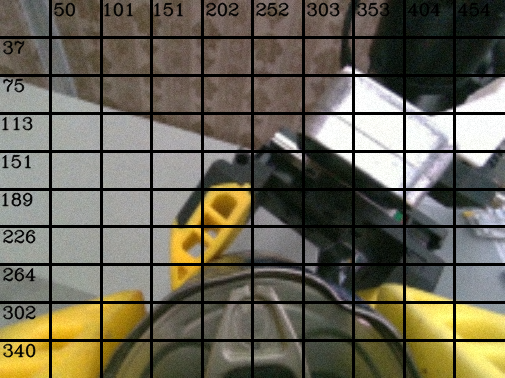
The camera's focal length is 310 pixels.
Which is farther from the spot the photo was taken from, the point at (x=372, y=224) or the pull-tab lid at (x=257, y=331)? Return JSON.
{"value": "point at (x=372, y=224)"}
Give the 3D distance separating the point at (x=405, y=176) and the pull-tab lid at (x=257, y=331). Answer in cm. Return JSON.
{"value_cm": 6.1}
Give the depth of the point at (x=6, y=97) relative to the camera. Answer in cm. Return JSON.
{"value_cm": 35.6}
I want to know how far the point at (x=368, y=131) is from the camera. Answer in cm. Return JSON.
{"value_cm": 9.1}
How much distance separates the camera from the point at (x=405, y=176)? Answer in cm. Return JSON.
{"value_cm": 9.0}
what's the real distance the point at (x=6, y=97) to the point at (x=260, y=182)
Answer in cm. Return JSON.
{"value_cm": 37.5}
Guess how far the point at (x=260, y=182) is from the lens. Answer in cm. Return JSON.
{"value_cm": 14.8}
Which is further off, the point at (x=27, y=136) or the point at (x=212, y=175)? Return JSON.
{"value": "point at (x=27, y=136)"}
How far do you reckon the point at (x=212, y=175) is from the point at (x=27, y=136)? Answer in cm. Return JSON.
{"value_cm": 28.9}
